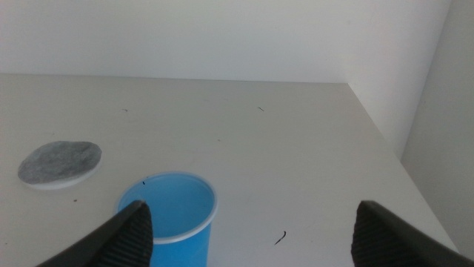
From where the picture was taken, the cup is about 27 centimeters away.
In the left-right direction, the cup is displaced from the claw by 5 centimeters left.
